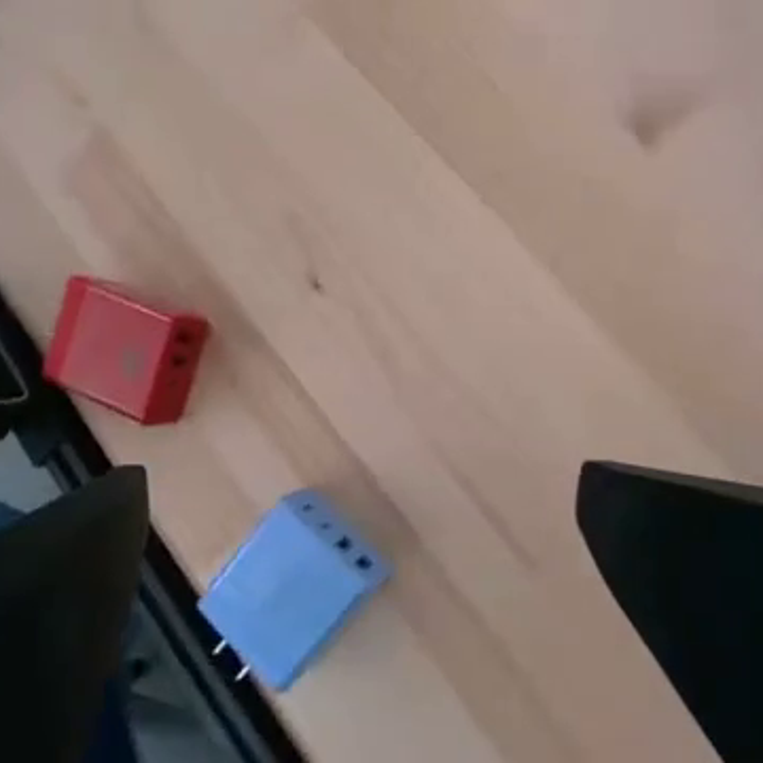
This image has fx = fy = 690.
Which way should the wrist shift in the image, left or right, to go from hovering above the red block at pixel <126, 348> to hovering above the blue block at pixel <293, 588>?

right

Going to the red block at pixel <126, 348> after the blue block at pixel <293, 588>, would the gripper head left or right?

left

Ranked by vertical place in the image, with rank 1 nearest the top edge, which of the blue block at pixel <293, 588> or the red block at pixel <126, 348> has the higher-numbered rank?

the blue block

